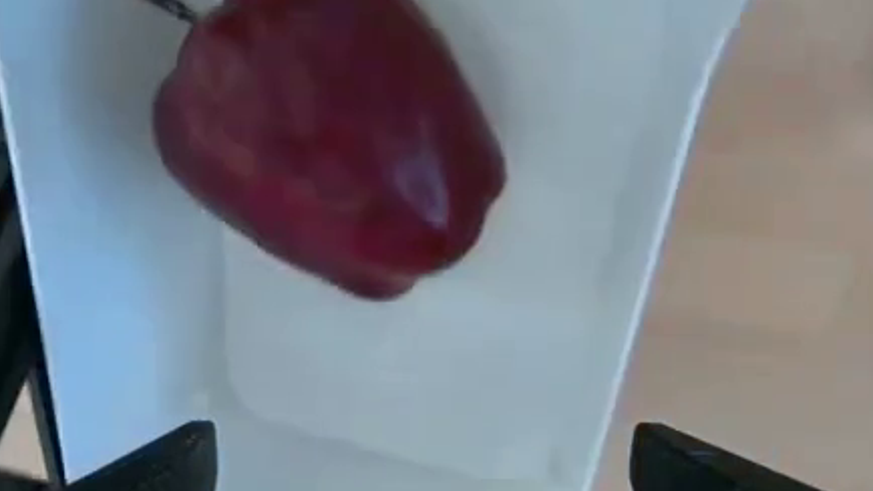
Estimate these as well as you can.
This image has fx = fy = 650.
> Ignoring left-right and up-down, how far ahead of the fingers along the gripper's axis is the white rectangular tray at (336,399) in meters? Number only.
0.11
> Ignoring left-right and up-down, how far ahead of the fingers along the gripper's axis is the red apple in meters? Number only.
0.05
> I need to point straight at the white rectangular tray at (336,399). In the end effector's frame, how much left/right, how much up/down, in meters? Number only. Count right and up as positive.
[-0.02, -0.04]
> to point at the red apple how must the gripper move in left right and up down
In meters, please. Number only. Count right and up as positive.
[-0.02, 0.05]
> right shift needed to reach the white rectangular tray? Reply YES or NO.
NO
